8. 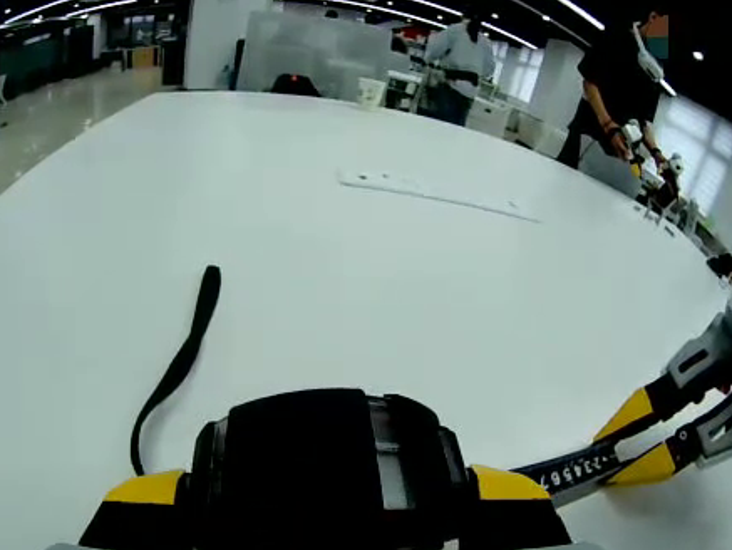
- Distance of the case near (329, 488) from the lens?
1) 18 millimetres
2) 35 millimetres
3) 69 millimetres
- 3
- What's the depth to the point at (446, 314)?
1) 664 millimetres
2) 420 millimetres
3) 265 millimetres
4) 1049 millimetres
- 3
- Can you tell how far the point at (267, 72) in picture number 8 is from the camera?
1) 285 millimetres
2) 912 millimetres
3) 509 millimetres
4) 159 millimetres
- 2
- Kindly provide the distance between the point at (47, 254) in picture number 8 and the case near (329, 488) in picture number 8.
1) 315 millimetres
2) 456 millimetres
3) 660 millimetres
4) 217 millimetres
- 1
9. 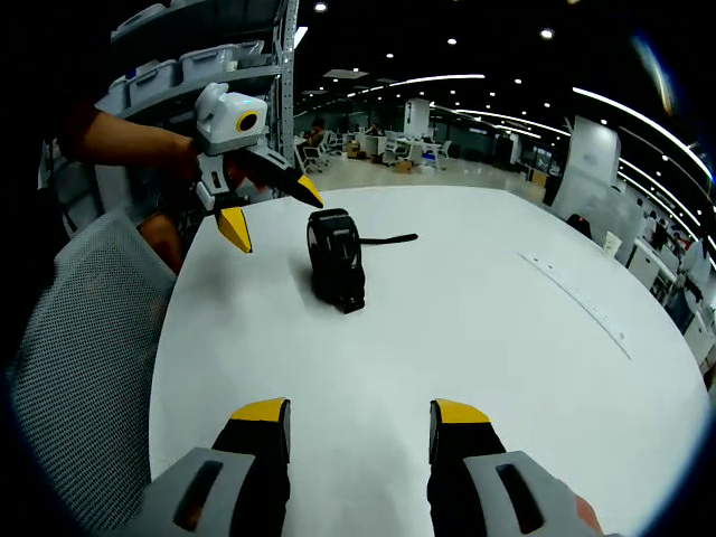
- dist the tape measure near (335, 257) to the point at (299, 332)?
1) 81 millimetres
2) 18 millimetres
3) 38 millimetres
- 1
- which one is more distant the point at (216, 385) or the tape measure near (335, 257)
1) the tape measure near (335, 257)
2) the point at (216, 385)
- 1
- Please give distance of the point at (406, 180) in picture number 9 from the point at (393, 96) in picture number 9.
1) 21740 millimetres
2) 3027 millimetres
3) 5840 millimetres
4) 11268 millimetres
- 2
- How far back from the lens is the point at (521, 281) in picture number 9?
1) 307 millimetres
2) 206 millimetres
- 1
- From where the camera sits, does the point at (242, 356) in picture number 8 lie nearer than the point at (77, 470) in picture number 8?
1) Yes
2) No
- 2
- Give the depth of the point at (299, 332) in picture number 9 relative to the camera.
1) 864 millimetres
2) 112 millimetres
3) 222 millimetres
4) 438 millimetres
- 3
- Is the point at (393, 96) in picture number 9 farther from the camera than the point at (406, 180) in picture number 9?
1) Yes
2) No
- 1
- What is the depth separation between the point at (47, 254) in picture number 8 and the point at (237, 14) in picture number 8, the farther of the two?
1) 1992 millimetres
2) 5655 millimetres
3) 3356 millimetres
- 3
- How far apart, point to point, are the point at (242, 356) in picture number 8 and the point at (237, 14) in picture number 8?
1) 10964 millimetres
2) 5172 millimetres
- 2
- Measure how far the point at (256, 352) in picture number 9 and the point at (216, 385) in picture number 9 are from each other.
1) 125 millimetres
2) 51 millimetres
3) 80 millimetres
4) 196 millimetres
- 2
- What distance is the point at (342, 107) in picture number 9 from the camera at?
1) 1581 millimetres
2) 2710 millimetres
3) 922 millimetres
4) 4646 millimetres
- 4
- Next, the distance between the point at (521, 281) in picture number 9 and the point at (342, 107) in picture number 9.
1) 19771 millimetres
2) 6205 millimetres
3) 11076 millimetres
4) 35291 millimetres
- 2
